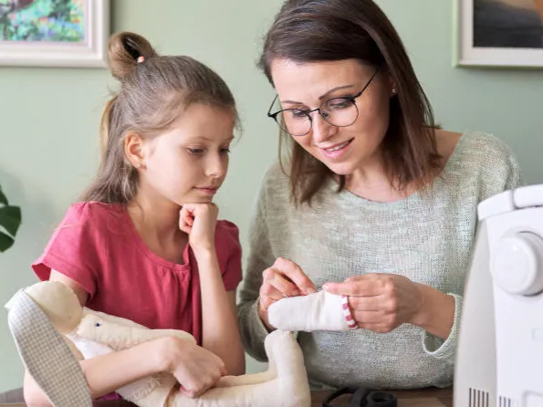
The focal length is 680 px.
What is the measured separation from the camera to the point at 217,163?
1.25 metres

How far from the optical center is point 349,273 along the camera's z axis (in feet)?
4.43

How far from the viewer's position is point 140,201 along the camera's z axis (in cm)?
134

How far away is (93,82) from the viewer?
1689mm

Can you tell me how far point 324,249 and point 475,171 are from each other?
340mm

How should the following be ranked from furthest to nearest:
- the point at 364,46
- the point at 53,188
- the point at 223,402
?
1. the point at 53,188
2. the point at 364,46
3. the point at 223,402

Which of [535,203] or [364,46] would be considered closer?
[535,203]

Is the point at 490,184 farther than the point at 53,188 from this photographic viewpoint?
No

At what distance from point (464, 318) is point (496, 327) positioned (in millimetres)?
55

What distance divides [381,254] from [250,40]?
69 centimetres

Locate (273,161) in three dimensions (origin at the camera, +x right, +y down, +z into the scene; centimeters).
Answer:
(0, -10, 169)

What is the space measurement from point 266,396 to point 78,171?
934 mm

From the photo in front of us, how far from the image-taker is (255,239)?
1.47m

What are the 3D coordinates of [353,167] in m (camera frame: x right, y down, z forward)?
(0.16, -0.07, 1.29)

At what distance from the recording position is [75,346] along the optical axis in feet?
3.55

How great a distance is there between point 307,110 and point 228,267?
1.23 ft

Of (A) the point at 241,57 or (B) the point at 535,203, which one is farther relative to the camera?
(A) the point at 241,57

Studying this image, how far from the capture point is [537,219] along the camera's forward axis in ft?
2.39

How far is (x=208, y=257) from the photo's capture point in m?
1.28

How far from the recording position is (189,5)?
1.69 meters

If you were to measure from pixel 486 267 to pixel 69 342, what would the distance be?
0.64 metres

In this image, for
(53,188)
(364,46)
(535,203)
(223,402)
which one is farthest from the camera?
(53,188)

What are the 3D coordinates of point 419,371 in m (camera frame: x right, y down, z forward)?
(0.28, 0.32, 1.26)
